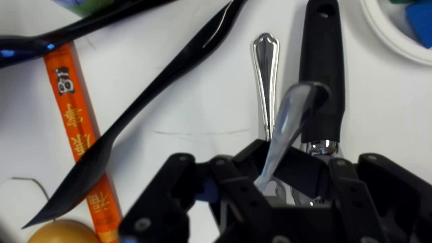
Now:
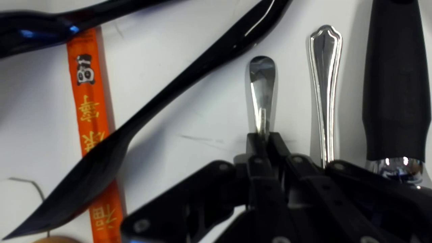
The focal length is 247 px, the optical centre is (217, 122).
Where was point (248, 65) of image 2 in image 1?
[206, 70]
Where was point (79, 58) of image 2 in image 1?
[57, 71]
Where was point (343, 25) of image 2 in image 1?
[283, 29]
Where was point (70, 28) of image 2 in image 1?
[47, 46]
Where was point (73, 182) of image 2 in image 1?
[71, 180]
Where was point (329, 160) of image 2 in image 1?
[275, 143]
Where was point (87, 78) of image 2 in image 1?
[68, 88]
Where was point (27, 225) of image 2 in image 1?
[39, 216]
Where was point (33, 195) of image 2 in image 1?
[36, 191]
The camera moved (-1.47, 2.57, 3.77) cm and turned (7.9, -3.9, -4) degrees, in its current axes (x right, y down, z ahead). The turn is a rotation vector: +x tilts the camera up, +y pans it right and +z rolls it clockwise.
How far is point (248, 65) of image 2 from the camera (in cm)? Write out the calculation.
Same point in image 1: (206, 70)
Lens distortion: small
Corrected for the turn = (206, 70) rotated by (-7.9, 3.9, 4) degrees = (225, 105)
Shift in y = 105 - 65 = 40 px
Pixels from centre = 105 - 122 = -17 px
Depth = (focal length * move down - pixels from centre * move ahead) / shift = (247 * 2.57 - (-17) * 3.77) / 40 = (634.79 - (-64.09)) / 40 = 698.88 / 40 = 17.5 cm
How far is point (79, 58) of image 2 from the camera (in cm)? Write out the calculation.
Same point in image 1: (57, 71)
Lens distortion: small
Corrected for the turn = (57, 71) rotated by (-7.9, 3.9, 4) degrees = (85, 97)
Shift in y = 97 - 58 = 39 px
Pixels from centre = 97 - 122 = -25 px
Depth = (focal length * move down - pixels from centre * move ahead) / shift = (247 * 2.57 - (-25) * 3.77) / 39 = (634.79 - (-94.25)) / 39 = 729.04 / 39 = 18.7 cm
